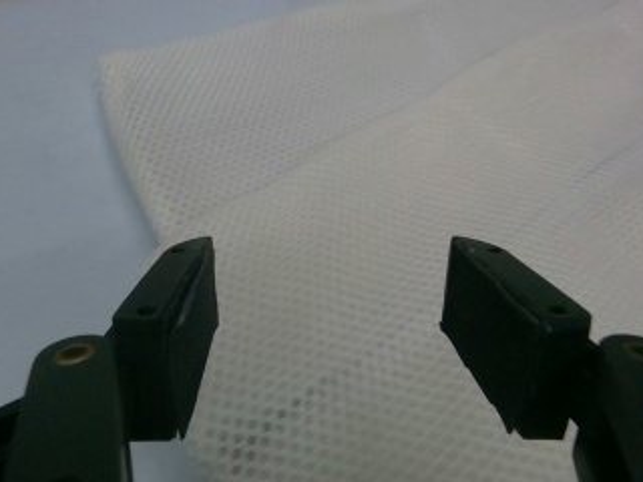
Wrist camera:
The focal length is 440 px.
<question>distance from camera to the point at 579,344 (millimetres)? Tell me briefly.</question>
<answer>The point at 579,344 appears at a camera distance of 72 millimetres.</answer>
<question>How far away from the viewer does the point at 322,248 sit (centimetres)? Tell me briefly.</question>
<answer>Relative to the camera, the point at 322,248 sits at a depth of 18.5 centimetres.</answer>
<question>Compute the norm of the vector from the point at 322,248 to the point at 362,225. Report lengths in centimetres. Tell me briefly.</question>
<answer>As the crow flies, the point at 322,248 to the point at 362,225 is 2.2 centimetres.</answer>
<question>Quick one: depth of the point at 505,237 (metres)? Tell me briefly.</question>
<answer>Along the camera's viewing axis, the point at 505,237 is 0.203 metres out.</answer>
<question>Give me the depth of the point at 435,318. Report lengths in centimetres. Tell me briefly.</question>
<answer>The distance between the lens and the point at 435,318 is 17.7 centimetres.</answer>
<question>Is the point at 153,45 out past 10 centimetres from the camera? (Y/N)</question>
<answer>Y</answer>
